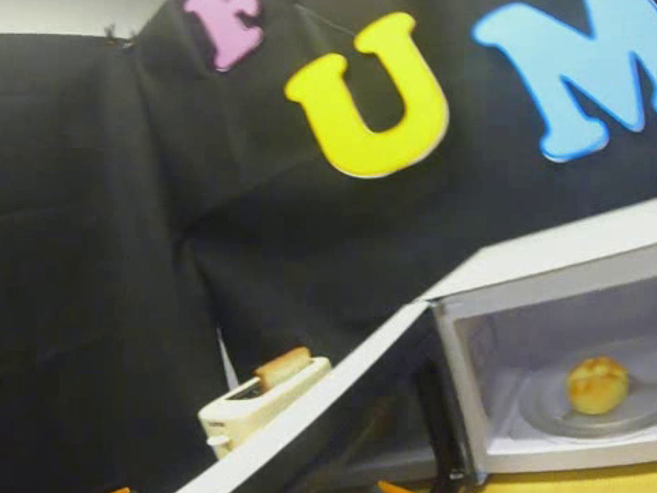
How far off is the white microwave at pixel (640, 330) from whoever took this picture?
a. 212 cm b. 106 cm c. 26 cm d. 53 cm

d

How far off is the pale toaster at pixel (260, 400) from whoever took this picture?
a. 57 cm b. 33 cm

a

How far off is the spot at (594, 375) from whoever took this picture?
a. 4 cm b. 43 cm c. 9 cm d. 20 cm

b

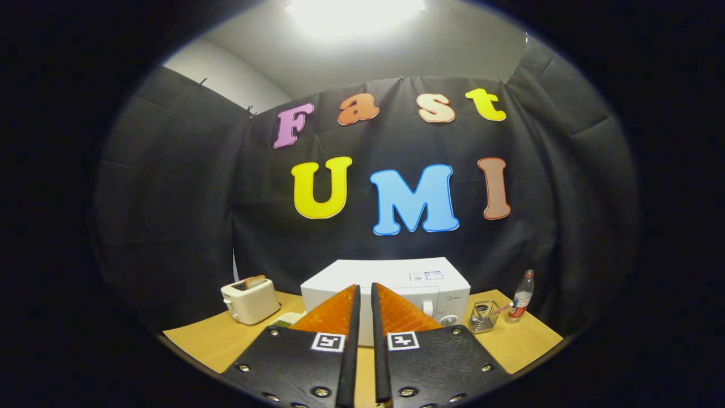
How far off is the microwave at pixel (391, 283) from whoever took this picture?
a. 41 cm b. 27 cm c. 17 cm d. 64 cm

a

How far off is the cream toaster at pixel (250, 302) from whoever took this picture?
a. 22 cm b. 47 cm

b

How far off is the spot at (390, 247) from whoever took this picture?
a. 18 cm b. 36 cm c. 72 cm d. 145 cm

c

